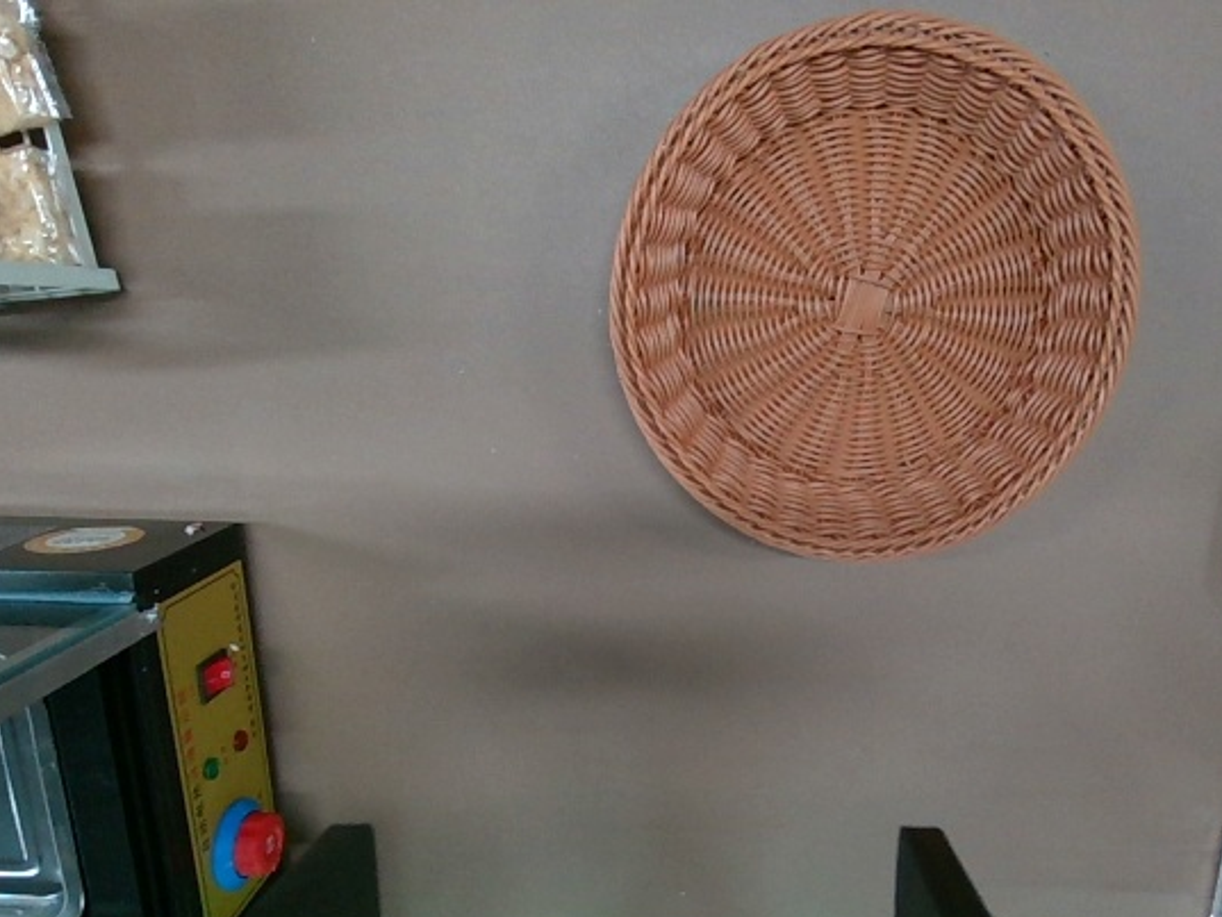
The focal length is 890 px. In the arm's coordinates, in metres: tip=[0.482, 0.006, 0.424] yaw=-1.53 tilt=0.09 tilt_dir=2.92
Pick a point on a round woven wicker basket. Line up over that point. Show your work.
Round woven wicker basket: pixel (877, 262)
Where the gripper would land: (699, 487)
Gap right in the image ≈ 0.107 m
Gap up in the image ≈ 0.129 m
Image right, in the arm's axes = (cos(yaw), sin(yaw)) = (cos(-1.53), sin(-1.53)) = (0.041, -0.999)
Image up, in the arm's axes = (-sin(yaw), cos(yaw)) = (0.999, 0.041)
Move = gap right × image right + gap up × image up = 0.107 × (0.041, -0.999) + 0.129 × (0.999, 0.041) = (0.133, -0.102) m
Goal = tip + move = (0.482, 0.006) + (0.133, -0.102) = (0.615, -0.096) m
Distance to move = √(0.133² + (-0.102)²) = 0.168 m
Already lined up (within 0.02 m)? 0.168 ≥ 0.02, so no
